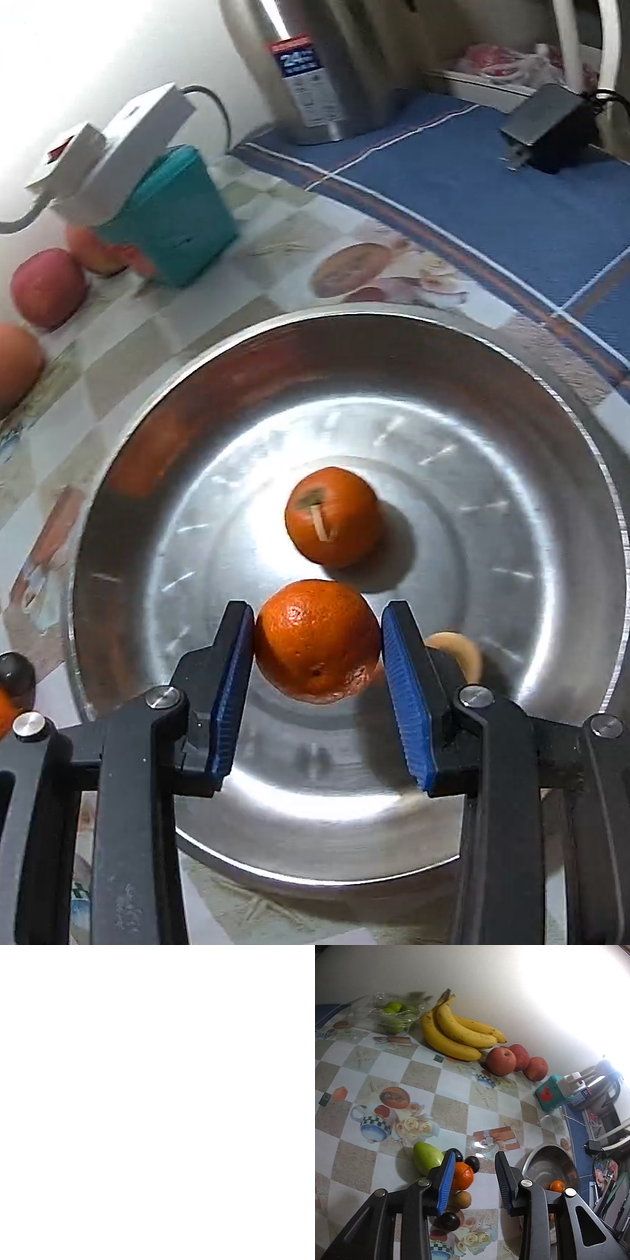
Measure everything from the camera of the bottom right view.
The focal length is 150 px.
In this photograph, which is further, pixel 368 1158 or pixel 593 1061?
pixel 593 1061

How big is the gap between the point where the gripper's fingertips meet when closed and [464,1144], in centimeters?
11.1

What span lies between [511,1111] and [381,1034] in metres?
0.351

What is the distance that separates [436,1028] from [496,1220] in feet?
1.293

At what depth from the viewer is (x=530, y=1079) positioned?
17.18 inches

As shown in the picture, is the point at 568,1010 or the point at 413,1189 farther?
the point at 568,1010

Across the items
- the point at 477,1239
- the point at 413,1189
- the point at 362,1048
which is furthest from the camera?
the point at 362,1048

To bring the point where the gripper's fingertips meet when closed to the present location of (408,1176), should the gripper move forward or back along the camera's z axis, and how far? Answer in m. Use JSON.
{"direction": "forward", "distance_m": 0.044}

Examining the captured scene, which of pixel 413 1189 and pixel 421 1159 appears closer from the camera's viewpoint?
pixel 413 1189

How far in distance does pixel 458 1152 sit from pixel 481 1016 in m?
0.366

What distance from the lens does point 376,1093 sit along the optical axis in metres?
0.208

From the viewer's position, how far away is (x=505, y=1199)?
70 mm

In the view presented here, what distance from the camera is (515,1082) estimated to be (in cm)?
39.0

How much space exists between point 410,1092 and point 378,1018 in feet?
0.708

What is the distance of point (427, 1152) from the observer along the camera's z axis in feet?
0.561

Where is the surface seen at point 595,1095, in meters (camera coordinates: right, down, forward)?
(0.471, -0.039, 0.430)

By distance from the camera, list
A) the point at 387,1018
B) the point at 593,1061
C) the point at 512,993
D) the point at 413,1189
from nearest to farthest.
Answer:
1. the point at 413,1189
2. the point at 387,1018
3. the point at 512,993
4. the point at 593,1061

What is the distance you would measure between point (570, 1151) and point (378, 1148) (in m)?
0.475

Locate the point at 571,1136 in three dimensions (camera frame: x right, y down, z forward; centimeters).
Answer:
(33.0, 10.7, 40.9)

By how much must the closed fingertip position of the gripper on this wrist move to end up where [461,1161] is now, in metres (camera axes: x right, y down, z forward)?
(-0.017, 0.037, 0.073)

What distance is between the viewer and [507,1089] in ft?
1.170

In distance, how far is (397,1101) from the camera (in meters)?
0.219

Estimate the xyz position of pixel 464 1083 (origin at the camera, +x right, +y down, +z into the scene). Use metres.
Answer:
(-0.016, -0.038, 0.300)

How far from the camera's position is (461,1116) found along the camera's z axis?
10.19 inches

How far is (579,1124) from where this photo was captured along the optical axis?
0.492 metres

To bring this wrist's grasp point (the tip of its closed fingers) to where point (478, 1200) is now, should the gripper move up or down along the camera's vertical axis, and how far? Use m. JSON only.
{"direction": "down", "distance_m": 0.104}

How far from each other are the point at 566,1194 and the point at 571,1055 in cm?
54.7
